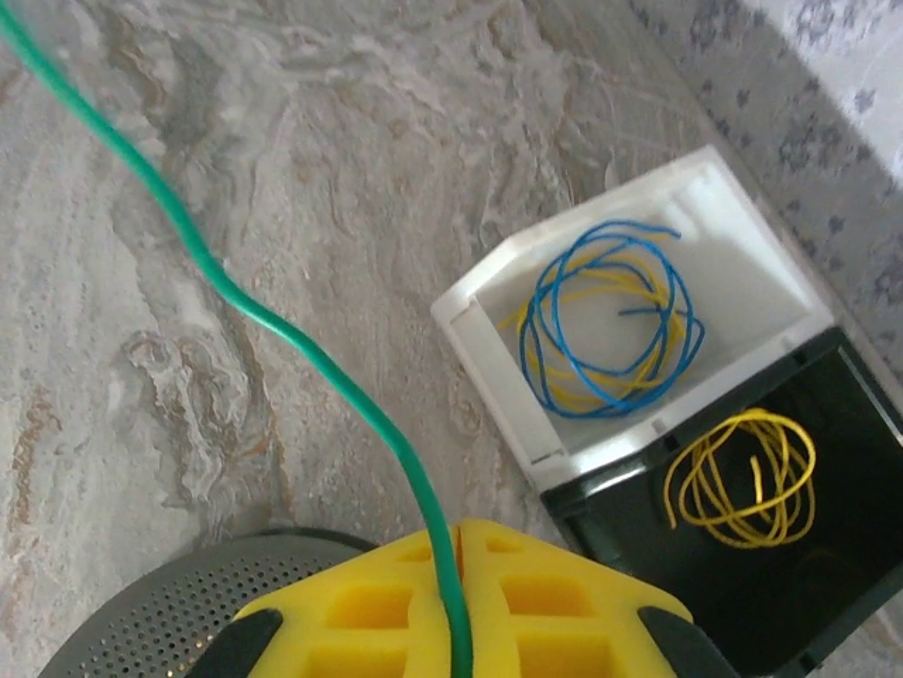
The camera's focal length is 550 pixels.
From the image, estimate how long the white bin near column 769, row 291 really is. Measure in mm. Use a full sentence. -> In the real world, the longest dimension of the white bin near column 769, row 291 is about 187 millimeters.
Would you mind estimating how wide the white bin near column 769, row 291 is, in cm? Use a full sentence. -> The white bin near column 769, row 291 is approximately 12.1 centimeters in width.
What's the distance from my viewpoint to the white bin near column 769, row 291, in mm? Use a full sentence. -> The white bin near column 769, row 291 lies at roughly 311 millimeters from the camera.
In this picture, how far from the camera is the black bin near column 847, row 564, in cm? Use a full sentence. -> The estimated depth of the black bin near column 847, row 564 from the camera is 28.8 centimeters.
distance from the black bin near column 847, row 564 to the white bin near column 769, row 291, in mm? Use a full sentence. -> The 3D distance between the black bin near column 847, row 564 and the white bin near column 769, row 291 comes to 150 millimeters.
